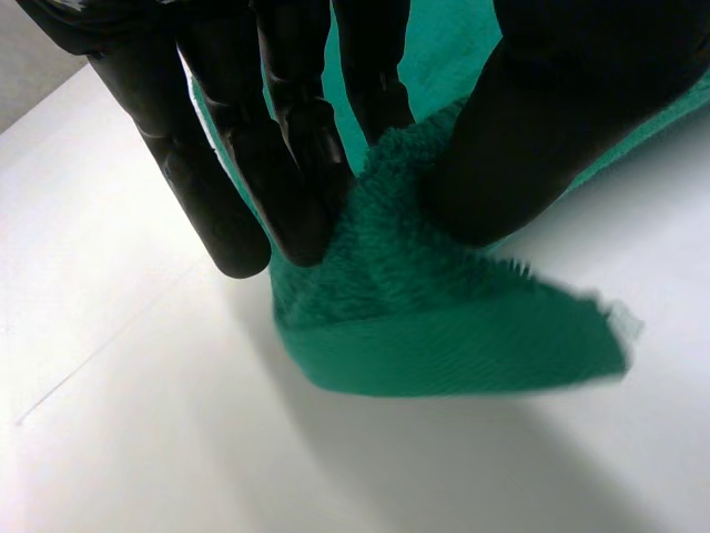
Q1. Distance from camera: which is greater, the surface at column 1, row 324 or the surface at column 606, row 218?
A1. the surface at column 1, row 324

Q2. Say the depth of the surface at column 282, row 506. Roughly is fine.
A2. 17 cm

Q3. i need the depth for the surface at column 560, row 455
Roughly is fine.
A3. 14 cm

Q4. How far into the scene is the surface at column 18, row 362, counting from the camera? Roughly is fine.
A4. 28 cm

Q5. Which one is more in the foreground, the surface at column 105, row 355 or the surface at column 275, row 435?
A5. the surface at column 275, row 435

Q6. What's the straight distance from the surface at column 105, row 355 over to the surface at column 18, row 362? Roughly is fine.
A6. 8 cm

